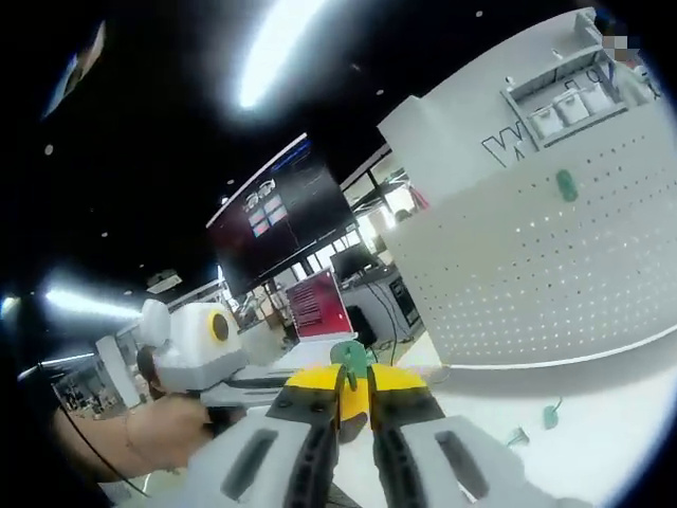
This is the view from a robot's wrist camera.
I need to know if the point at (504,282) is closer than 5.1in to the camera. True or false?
false
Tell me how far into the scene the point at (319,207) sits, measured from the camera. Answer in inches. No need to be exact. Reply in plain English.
Relative to the camera, the point at (319,207) sits at a depth of 25in.
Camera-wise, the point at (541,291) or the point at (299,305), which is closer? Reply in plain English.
Comparing the point at (541,291) with the point at (299,305), the nearer to the camera is the point at (541,291).
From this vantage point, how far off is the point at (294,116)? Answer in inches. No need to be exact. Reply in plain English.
The camera sees the point at (294,116) at a depth of 83in.
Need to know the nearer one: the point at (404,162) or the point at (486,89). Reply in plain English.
Out of the point at (404,162) and the point at (486,89), closest to the camera is the point at (486,89).
